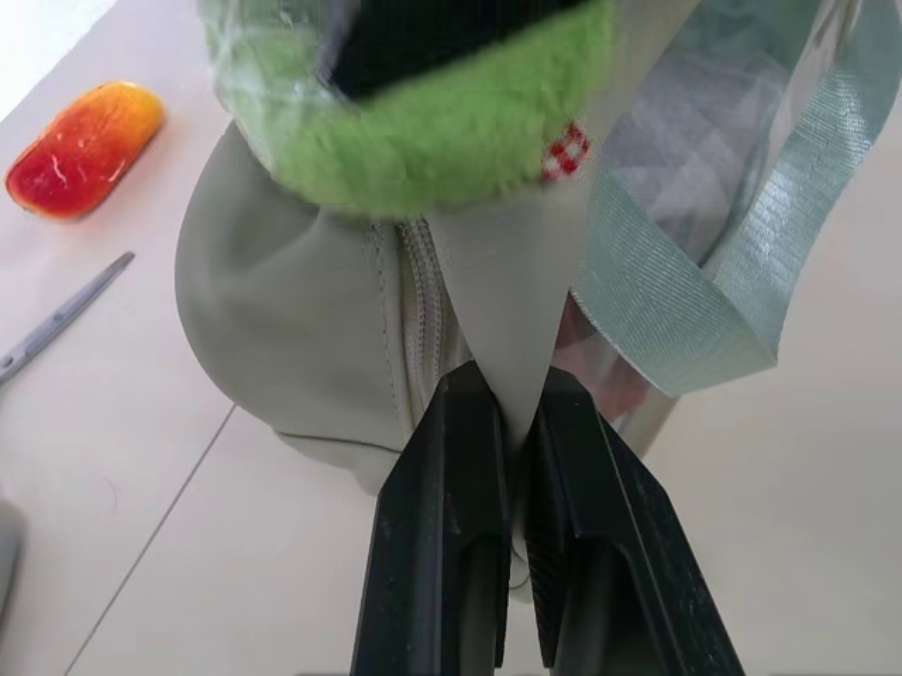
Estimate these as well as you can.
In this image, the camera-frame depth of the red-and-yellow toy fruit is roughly 35.7 cm.
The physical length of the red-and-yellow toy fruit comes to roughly 11.3 cm.
